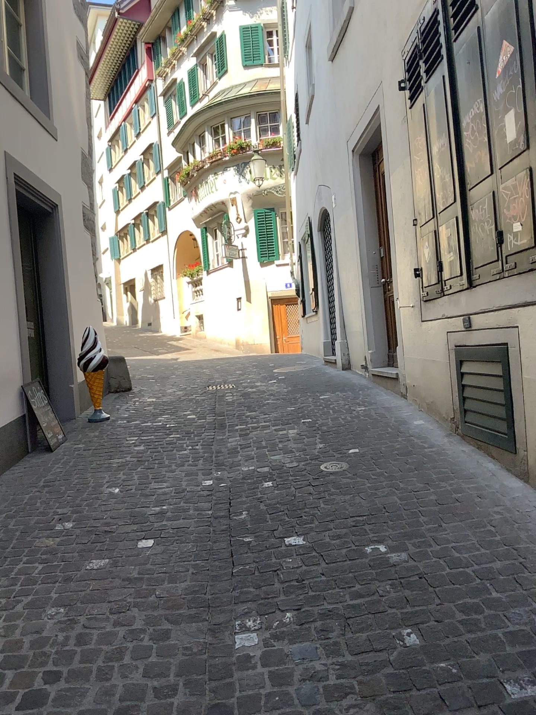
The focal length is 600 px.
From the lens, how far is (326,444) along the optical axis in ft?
14.8

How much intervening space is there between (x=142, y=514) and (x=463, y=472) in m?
1.92

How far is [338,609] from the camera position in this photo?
232cm

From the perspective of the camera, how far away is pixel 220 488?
3.76 meters

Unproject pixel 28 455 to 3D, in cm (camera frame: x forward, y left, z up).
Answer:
(467, 189, -78)

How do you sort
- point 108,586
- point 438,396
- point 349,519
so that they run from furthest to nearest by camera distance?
1. point 438,396
2. point 349,519
3. point 108,586

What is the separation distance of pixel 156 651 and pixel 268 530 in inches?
40.5

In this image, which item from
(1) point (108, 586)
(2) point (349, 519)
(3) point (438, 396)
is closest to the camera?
(1) point (108, 586)

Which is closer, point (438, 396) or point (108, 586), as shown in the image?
point (108, 586)

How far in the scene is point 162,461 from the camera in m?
4.41

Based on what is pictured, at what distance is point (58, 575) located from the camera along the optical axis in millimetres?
2766

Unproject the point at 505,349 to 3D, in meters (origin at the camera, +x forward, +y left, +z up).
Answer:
(3.39, -1.34, 0.04)

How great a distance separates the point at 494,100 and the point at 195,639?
3029 mm

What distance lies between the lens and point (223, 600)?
247 centimetres

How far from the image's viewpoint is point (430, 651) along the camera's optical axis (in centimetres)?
202

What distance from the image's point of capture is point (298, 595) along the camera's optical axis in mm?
2457

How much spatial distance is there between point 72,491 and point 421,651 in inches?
101

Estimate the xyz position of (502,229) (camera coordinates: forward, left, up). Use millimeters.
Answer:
(3311, -1295, 701)

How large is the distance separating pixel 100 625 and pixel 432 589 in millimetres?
1317

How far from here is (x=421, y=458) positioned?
3.95 meters

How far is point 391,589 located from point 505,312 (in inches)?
67.7

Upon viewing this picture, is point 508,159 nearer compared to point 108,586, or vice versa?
point 108,586

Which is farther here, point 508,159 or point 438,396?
point 438,396
